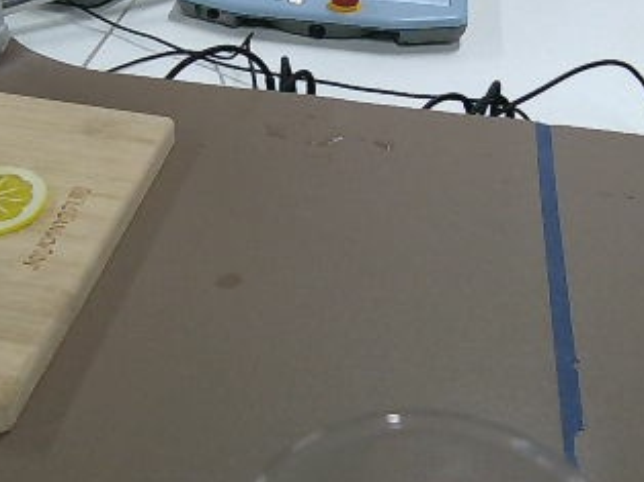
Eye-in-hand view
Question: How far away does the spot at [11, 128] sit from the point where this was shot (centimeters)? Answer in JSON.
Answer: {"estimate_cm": 55.6}

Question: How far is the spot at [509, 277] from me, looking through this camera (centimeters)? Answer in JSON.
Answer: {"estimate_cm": 50.5}

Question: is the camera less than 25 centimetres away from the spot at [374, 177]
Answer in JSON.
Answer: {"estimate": false}

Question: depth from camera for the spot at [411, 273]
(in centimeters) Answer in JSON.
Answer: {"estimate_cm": 50.4}

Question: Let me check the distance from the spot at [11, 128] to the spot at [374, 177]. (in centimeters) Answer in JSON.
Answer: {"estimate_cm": 21.7}

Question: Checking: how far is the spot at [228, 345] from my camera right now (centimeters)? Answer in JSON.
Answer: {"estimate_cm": 45.3}

